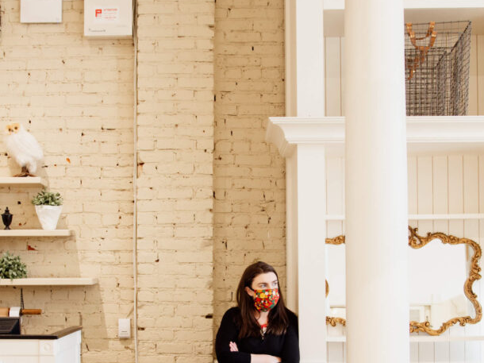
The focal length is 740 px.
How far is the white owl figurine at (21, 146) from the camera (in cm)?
430.5
